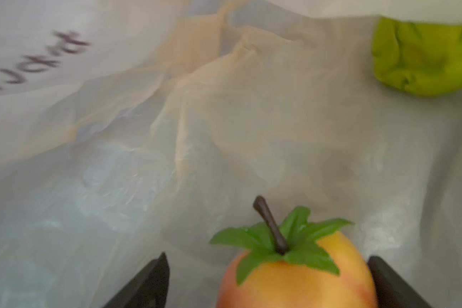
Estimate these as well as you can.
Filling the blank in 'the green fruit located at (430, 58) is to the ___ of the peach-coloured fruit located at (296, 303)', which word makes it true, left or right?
right

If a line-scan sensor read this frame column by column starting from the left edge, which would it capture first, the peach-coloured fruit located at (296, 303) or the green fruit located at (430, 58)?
the peach-coloured fruit

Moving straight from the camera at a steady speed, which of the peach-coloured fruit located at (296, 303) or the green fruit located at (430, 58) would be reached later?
the green fruit

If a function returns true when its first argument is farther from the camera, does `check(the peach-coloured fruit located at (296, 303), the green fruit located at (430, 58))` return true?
no

